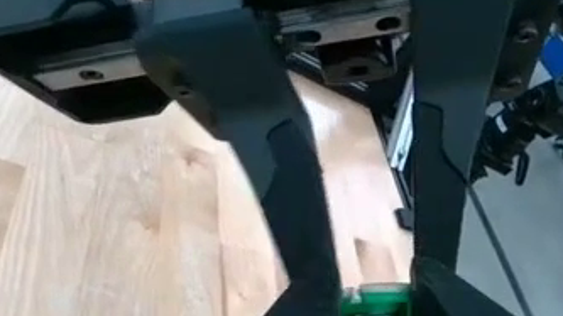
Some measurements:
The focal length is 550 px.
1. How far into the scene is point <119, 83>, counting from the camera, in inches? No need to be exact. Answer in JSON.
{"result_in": 7}
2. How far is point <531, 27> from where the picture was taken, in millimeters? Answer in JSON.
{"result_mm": 118}
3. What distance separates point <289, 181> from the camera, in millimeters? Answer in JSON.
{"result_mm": 120}
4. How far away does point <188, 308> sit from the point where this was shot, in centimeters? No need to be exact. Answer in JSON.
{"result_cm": 36}
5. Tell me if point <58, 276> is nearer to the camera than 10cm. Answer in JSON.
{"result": false}
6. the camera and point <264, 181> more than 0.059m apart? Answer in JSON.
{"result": true}
